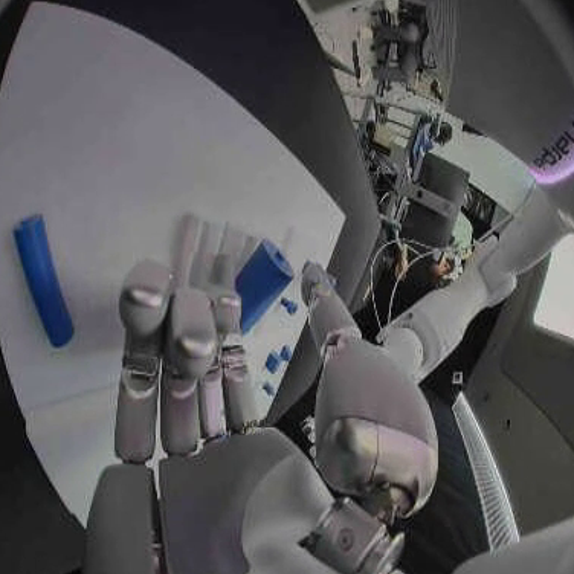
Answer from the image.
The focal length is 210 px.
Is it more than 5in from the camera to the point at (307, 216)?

Yes

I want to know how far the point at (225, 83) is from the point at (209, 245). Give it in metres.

About 0.092m, straight-line.

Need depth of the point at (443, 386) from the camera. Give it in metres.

Close to 1.856m.

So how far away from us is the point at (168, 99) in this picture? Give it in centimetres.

Roughly 8.3cm.

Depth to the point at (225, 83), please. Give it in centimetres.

10.5cm, roughly.

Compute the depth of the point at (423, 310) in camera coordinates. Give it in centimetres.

It's about 37.9cm away.

